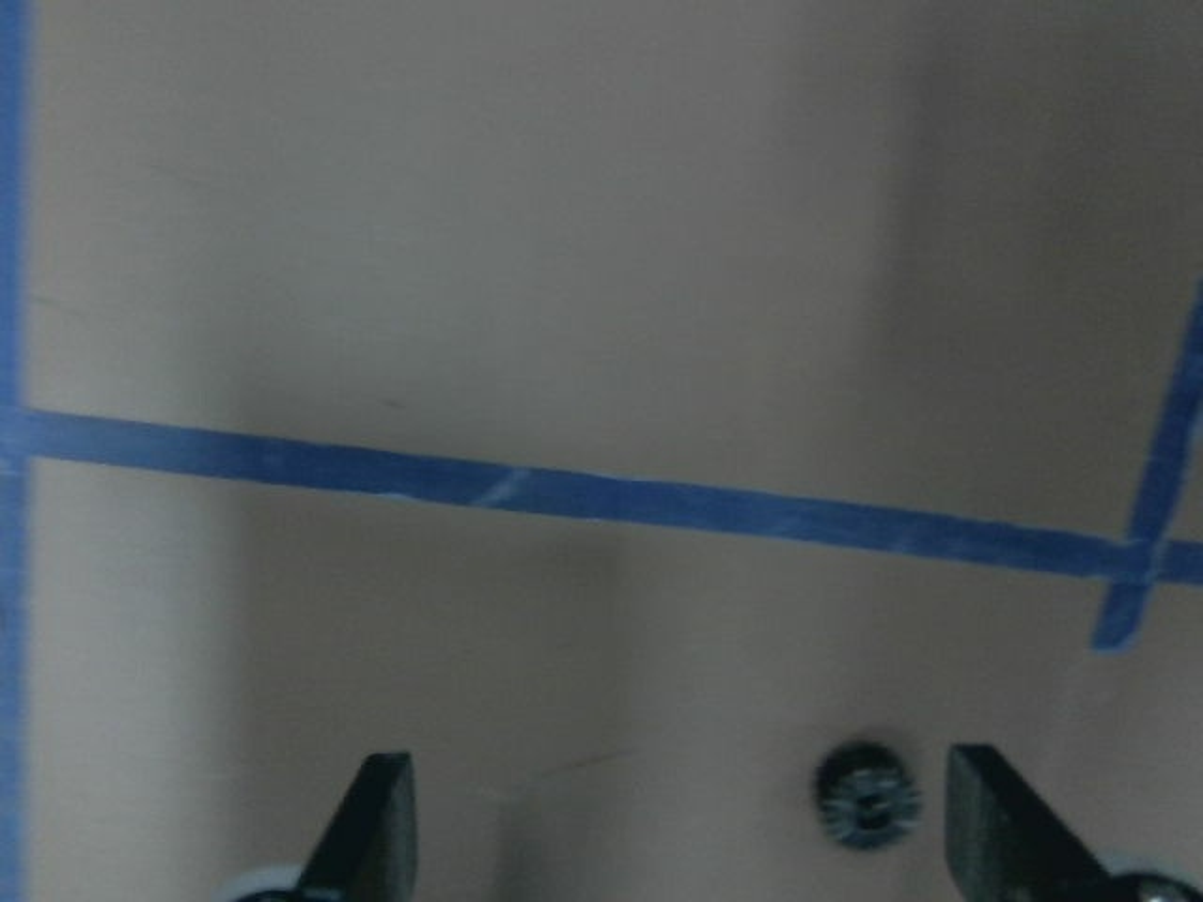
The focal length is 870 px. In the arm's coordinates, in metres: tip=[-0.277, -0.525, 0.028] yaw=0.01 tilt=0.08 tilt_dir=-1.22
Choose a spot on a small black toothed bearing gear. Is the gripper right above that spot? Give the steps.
Small black toothed bearing gear: pixel (867, 797)
Spot straight below the gripper: (658, 681)
Error right in the image ≈ 0.047 m
Error up in the image ≈ -0.029 m
Image right, in the arm's axes = (cos(yaw), sin(yaw)) = (cos(0.01), sin(0.01)) = (1.000, 0.010)
Image up, in the arm's axes = (-sin(yaw), cos(yaw)) = (-0.010, 1.000)
Move = error right × image right + error up × image up = 0.047 × (1.000, 0.010) + (-0.029) × (-0.010, 1.000) = (0.047, -0.029) m
Goal = tip + move = (-0.277, -0.525) + (0.047, -0.029) = (-0.230, -0.554) m
Distance to move = √(0.047² + (-0.029)²) = 0.055 m
Lined up (within 0.02 m)? 0.055 ≥ 0.02, so no
